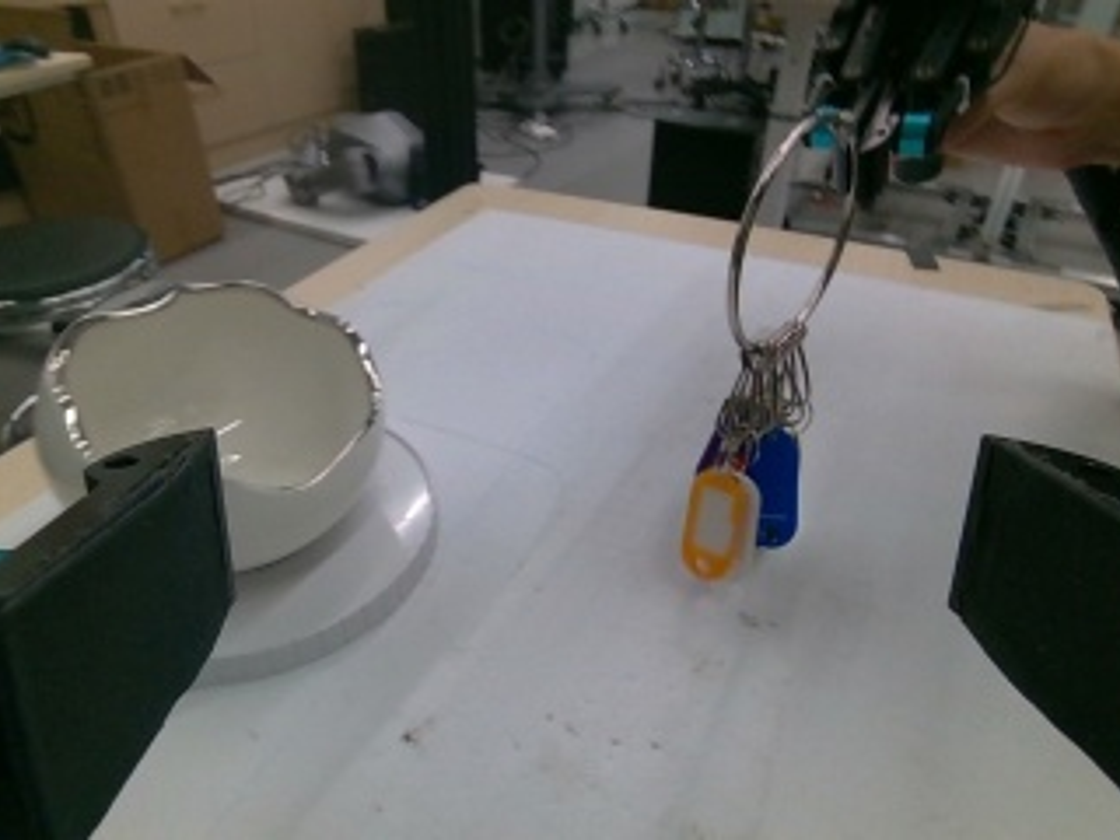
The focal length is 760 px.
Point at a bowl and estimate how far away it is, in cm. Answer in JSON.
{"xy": [211, 358], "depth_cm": 35.6}
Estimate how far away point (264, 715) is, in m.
0.286
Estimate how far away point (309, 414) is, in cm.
36.4
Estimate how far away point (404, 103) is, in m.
3.215
